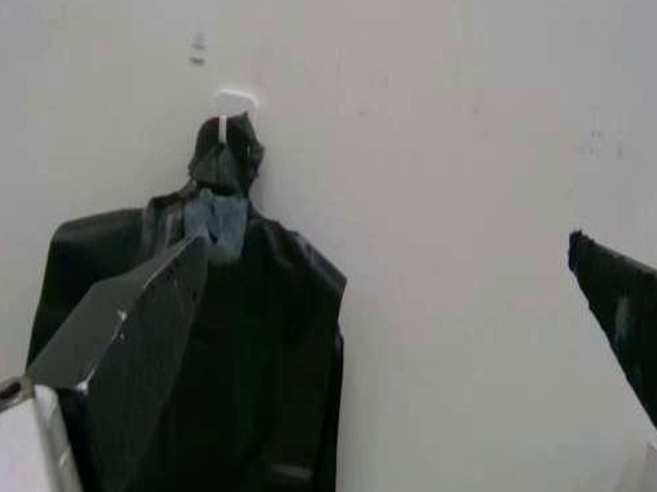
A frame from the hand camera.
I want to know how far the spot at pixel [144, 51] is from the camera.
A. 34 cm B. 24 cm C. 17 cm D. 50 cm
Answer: D
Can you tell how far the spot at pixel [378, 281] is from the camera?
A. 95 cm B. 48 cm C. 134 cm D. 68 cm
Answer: B
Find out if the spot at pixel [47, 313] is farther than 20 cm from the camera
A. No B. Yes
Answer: B
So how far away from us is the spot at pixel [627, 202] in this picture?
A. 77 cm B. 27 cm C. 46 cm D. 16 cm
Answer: C
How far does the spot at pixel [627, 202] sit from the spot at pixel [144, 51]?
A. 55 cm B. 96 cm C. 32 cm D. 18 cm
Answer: A
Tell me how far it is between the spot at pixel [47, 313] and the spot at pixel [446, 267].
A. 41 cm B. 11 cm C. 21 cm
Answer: A
